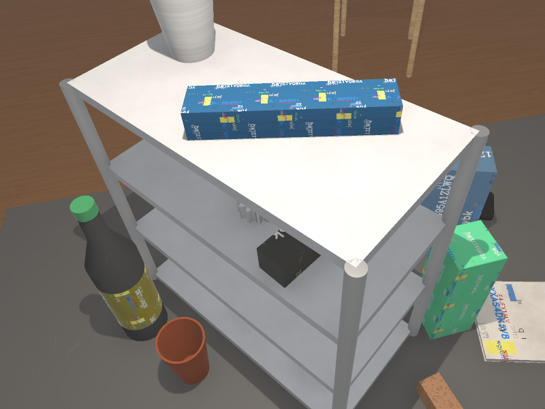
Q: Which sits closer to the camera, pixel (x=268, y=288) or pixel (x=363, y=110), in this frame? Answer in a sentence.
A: From the camera's viewpoint, the closer of pixel (x=268, y=288) and pixel (x=363, y=110) is pixel (x=363, y=110).
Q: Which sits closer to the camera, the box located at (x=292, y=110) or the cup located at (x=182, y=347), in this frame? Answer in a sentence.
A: From the camera's viewpoint, the closer of the box located at (x=292, y=110) and the cup located at (x=182, y=347) is the box.
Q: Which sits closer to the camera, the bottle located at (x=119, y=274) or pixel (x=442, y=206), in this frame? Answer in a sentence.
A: From the camera's viewpoint, the closer of the bottle located at (x=119, y=274) and pixel (x=442, y=206) is the bottle located at (x=119, y=274).
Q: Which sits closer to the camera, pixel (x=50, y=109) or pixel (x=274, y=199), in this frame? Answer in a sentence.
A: From the camera's viewpoint, the closer of pixel (x=50, y=109) and pixel (x=274, y=199) is pixel (x=274, y=199).
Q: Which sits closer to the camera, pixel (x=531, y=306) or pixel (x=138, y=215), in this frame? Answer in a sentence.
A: From the camera's viewpoint, the closer of pixel (x=531, y=306) and pixel (x=138, y=215) is pixel (x=531, y=306).
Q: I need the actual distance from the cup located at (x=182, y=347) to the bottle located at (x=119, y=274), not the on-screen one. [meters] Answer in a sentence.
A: The segment joining the cup located at (x=182, y=347) and the bottle located at (x=119, y=274) has a length of 0.171 m.
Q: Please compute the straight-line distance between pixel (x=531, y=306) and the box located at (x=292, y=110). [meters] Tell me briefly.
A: Straight-line distance, pixel (x=531, y=306) to the box located at (x=292, y=110): 0.581 m.
